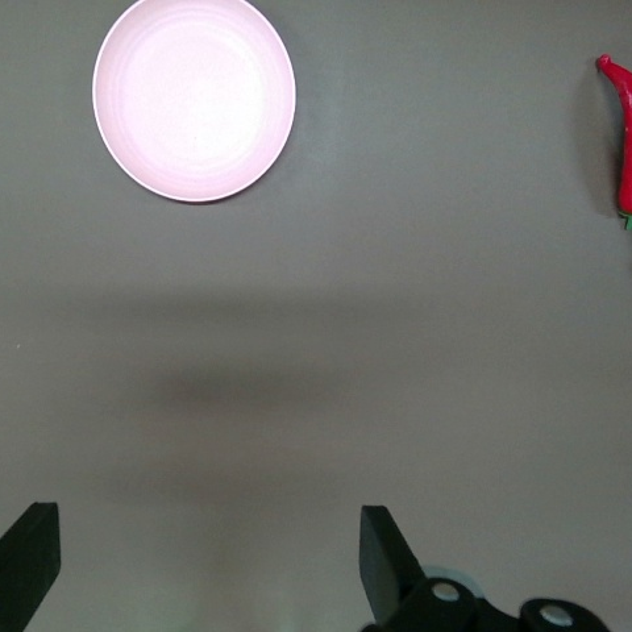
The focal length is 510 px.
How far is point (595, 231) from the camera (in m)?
0.542
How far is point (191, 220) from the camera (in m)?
0.543
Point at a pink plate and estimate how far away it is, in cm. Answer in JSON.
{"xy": [194, 82], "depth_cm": 50.8}
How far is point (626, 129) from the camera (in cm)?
49.9
